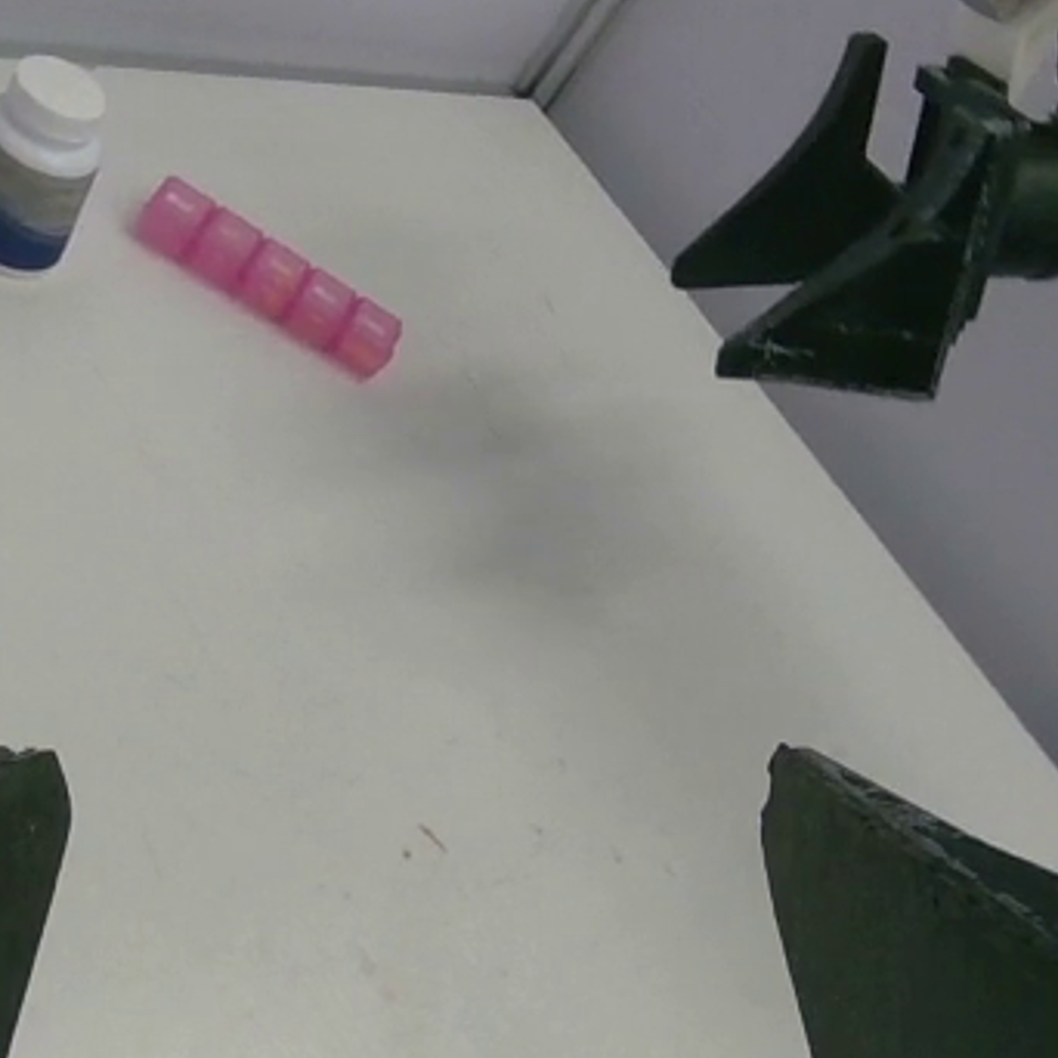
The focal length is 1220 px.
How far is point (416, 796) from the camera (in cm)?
50.9
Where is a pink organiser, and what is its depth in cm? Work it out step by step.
Pixel: (187, 224)
Endpoints: (150, 203), (391, 355)
Size in the image = sqrt((391 - 150)^2 + (355 - 203)^2) = 285 px
Physical size: about 14.1 cm
Depth = focal length * physical size / size in the image = 1220 * 14.1 / 285 = 60.4 cm
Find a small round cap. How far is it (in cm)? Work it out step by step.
Pixel: (54, 94)
Endpoints: (10, 83), (104, 114)
Size in the image = sqrt((104 - 10)^2 + (114 - 83)^2) = 99 px
Physical size: about 3.8 cm
Depth = focal length * physical size / size in the image = 1220 * 3.8 / 99 = 46.8 cm
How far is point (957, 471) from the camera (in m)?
0.835
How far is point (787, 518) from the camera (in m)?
0.786
